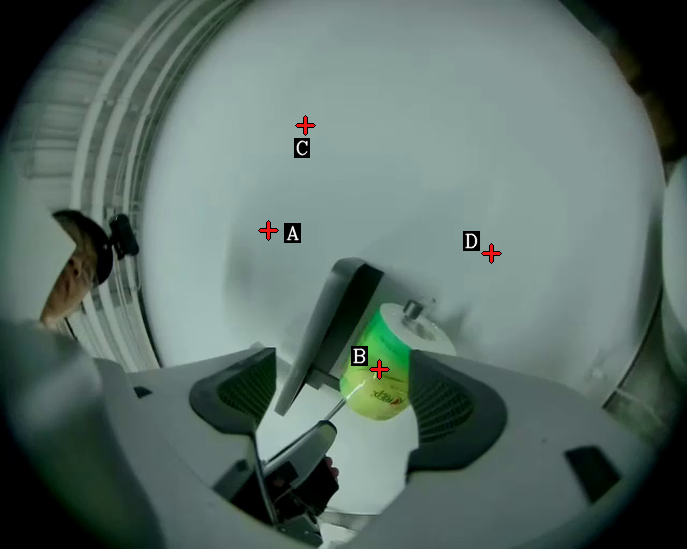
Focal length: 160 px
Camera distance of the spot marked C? 21.4 centimetres
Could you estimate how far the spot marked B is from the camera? 12.7 centimetres
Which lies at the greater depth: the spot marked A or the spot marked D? the spot marked A
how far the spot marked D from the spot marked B 20.4 centimetres
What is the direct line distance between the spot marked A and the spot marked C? 19.3 centimetres
